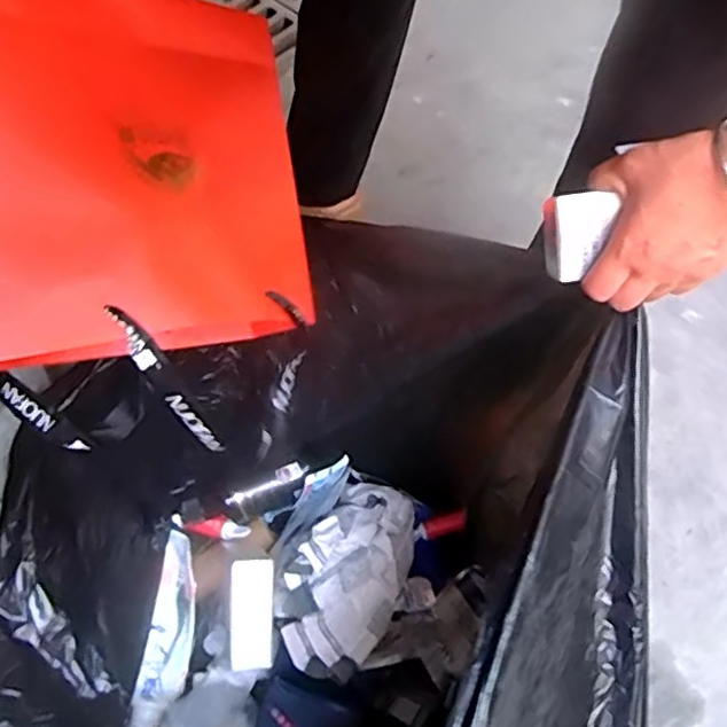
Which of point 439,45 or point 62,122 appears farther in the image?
point 439,45

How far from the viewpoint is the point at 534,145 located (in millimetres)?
1106

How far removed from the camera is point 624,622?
458 millimetres

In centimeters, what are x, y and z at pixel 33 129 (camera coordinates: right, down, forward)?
(-20.6, -14.7, 43.0)

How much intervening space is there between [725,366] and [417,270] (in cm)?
60.3

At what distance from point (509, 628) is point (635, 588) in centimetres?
13.9

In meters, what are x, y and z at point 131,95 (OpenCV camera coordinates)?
(-0.162, -0.187, 0.479)

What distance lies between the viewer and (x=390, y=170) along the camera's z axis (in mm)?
1080

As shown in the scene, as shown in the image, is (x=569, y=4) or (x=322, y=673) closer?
(x=322, y=673)

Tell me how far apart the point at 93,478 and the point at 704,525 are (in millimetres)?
686

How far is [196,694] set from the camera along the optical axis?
68.0 cm

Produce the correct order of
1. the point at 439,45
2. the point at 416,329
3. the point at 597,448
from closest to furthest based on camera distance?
1. the point at 597,448
2. the point at 416,329
3. the point at 439,45

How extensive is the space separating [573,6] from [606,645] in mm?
1134

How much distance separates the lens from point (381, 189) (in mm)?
1070

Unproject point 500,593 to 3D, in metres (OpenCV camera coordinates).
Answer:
(0.075, 0.126, 0.377)

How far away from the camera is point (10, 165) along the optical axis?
41.3 centimetres

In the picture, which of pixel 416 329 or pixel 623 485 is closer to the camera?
pixel 623 485

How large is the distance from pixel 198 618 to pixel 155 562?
78 mm

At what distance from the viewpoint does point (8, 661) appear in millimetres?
502

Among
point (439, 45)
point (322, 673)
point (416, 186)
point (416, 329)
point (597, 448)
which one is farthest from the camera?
point (439, 45)

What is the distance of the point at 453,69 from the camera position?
47.01 inches

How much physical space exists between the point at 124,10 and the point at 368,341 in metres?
0.31

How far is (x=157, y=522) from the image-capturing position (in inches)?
29.16
